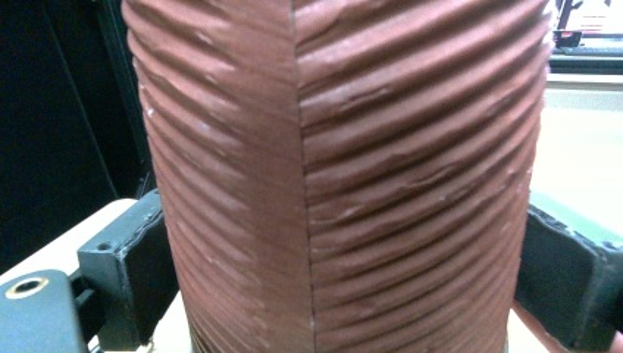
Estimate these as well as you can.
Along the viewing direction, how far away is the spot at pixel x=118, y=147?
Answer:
around 1.22 metres
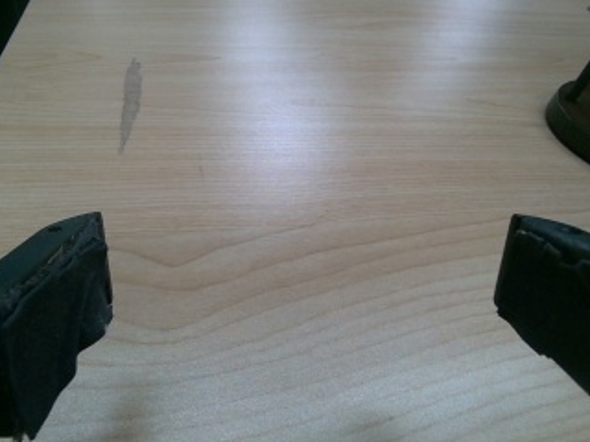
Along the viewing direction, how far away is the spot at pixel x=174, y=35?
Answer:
around 0.27 metres
